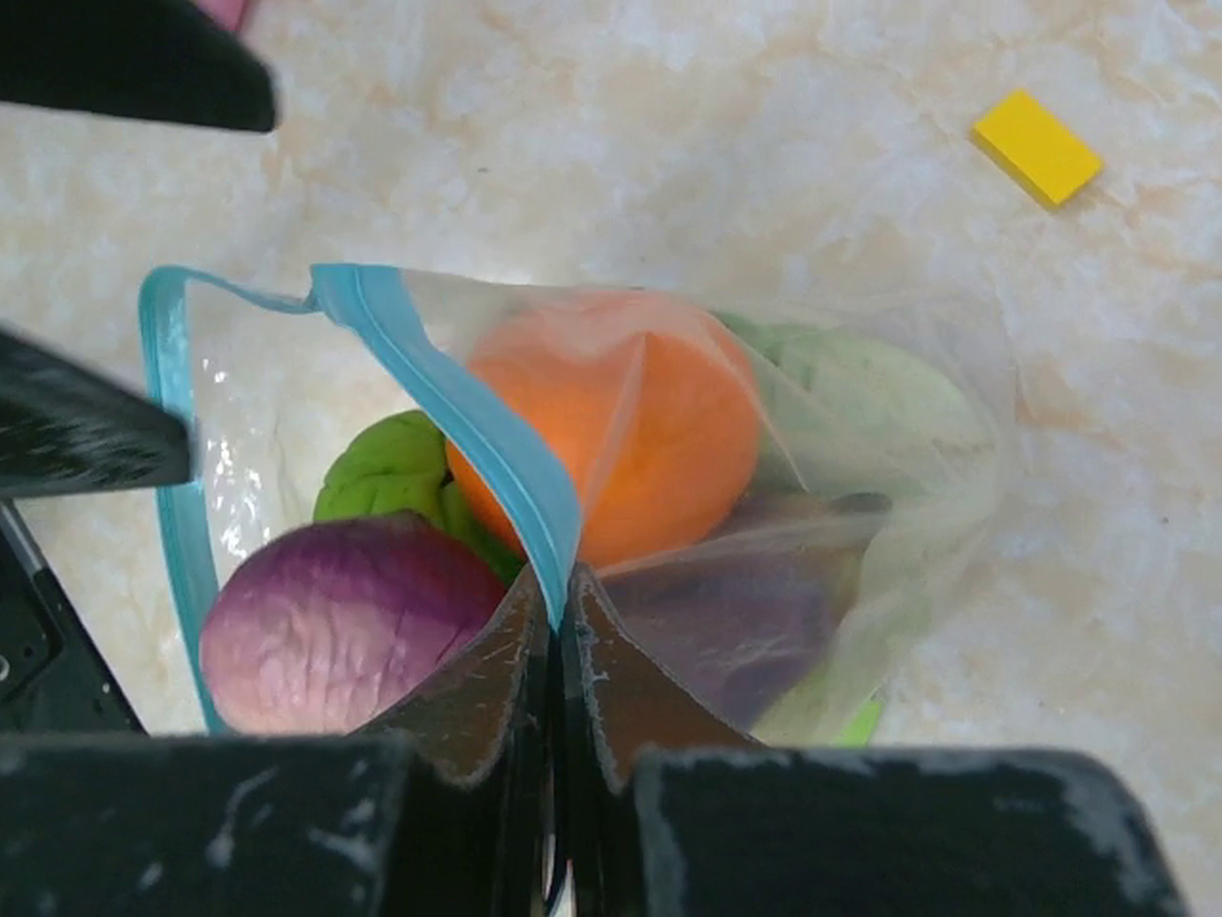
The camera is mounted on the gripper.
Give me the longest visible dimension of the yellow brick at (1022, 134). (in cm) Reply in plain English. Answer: Roughly 5.0 cm.
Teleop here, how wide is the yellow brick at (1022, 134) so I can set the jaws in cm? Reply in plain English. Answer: It measures about 2.9 cm.
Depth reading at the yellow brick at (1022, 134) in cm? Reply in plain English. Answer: Roughly 35.1 cm.
